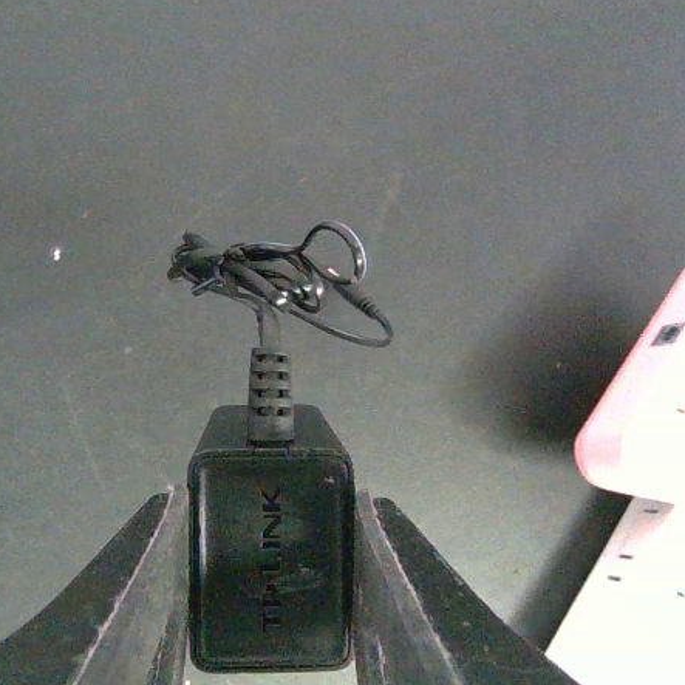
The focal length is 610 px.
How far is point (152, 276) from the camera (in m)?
0.256
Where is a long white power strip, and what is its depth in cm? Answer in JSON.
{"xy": [665, 610], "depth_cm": 27.0}
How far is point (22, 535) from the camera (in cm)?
21.9
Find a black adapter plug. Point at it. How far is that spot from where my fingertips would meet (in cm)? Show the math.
Where the fingertips would meet: at (271, 529), depth ≈ 9.6 cm
Black adapter plug: at (271, 507), depth ≈ 8.8 cm
Ahead = object depth − fingertip depth = 8.8 − 9.6 = -0.8 cm
Right of the fingertips ≈ 0.0 cm
Down from the fingertips ≈ -0.6 cm
Straight-line distance = √(ahead² + right² + down²) = √((-0.8)² + 0.0² + (-0.6)²) = 1.0 cm
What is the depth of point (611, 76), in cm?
38.6
